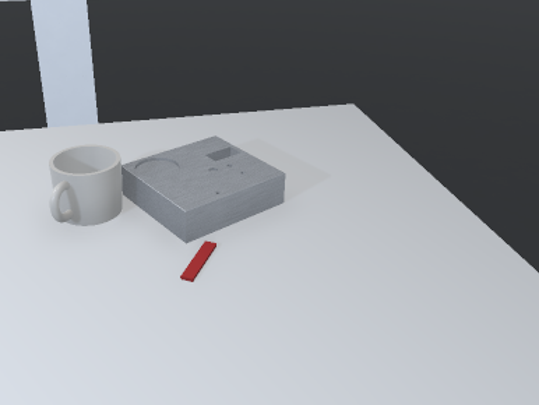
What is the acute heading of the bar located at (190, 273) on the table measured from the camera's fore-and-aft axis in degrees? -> 15 deg.
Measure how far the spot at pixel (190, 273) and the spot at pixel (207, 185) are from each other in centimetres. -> 12.1 centimetres.
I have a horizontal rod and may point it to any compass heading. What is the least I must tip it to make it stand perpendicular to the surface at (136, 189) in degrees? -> 0 deg.
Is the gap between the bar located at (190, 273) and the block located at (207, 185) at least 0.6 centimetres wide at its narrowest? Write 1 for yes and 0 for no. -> 1
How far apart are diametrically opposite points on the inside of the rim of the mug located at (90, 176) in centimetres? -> 6.9 centimetres.
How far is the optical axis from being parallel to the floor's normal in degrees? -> 60 deg.
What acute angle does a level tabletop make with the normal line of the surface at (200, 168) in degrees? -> 90 deg.
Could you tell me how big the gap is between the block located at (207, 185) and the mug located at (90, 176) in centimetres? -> 0.8 centimetres.
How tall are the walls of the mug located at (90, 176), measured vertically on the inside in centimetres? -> 5.9 centimetres.
